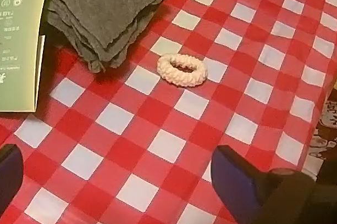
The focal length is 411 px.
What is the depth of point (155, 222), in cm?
31.4
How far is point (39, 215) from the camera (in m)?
0.31
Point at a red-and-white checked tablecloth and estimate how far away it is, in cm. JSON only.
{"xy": [129, 122], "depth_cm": 37.9}
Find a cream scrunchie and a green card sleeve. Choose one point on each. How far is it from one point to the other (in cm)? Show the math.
Cream scrunchie: pixel (182, 68), depth ~ 42.8 cm
Green card sleeve: pixel (5, 12), depth ~ 37.8 cm
Offset in the image plane ~ 18.3 cm
Depth offset = 42.8 - 37.8 = 5.0 cm
Distance = sqrt(offset in the image plane**2 + depth offset**2) = sqrt(18.3**2 + 5.0**2) = 19.0 cm
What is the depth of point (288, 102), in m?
0.40
